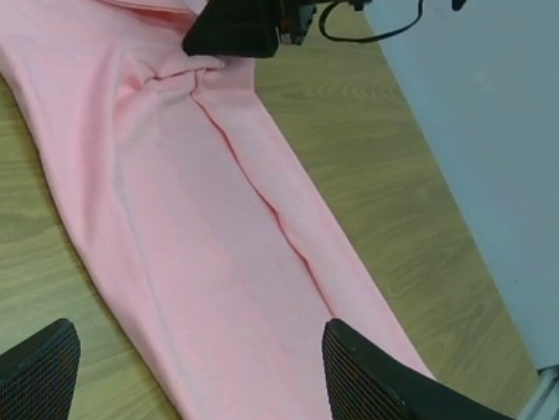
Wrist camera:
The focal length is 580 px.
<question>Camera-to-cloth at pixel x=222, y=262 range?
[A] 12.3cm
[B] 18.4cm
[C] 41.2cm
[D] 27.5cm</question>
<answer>[C]</answer>
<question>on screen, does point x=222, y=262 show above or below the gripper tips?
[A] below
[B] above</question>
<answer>[B]</answer>
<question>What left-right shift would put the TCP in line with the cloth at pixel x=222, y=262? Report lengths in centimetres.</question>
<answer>right by 0.7cm</answer>
